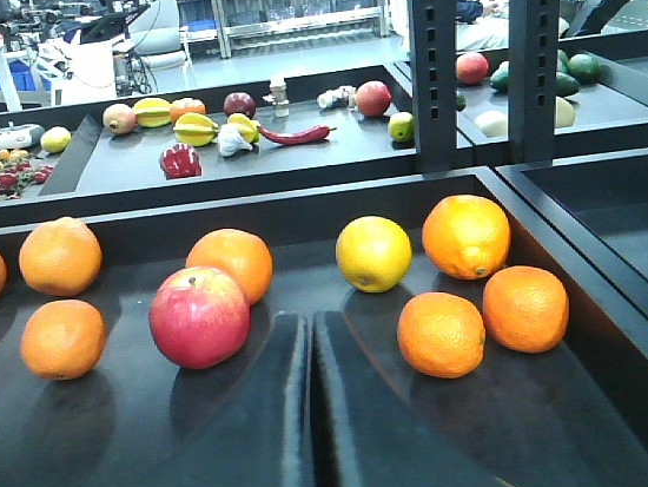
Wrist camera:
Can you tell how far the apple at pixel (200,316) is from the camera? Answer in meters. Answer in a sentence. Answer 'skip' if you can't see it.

From where the picture was taken, the apple at pixel (200,316) is about 0.531 m away.

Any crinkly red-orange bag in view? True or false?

False.

